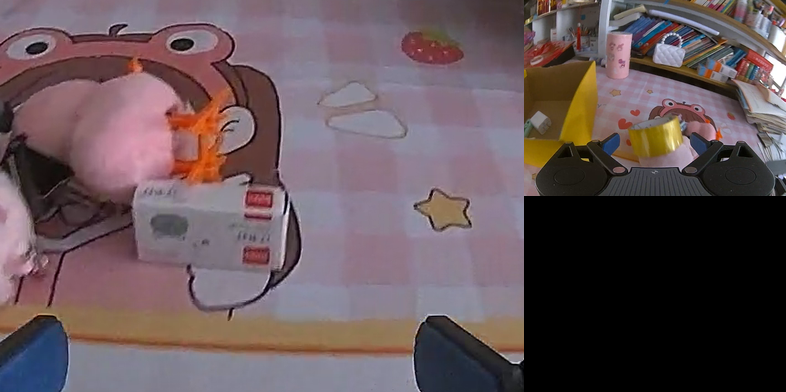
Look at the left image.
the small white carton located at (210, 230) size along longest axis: 5.6 cm.
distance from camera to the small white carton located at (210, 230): 25.0 cm.
